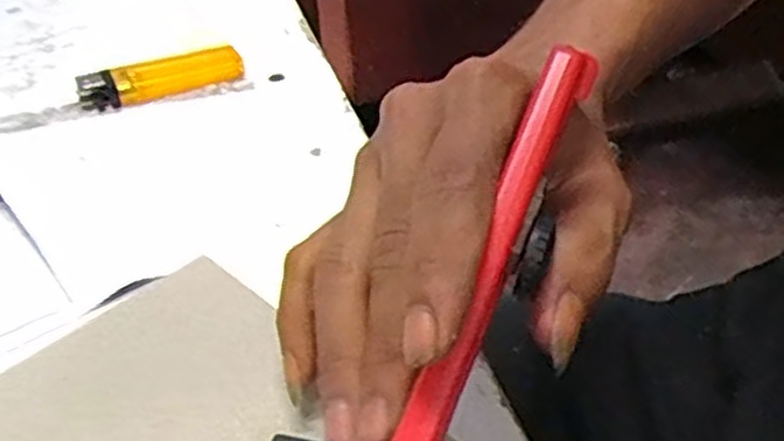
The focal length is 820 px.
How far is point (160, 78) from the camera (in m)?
0.412
